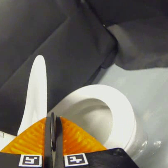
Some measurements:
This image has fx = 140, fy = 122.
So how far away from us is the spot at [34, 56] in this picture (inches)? 26.0in
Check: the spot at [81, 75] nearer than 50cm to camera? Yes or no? No
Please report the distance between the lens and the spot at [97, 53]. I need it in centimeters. 85.0cm
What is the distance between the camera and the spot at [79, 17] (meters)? 0.684m
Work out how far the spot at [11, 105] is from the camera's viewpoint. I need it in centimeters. 72.8cm
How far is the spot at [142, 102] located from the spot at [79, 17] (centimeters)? 61.7cm
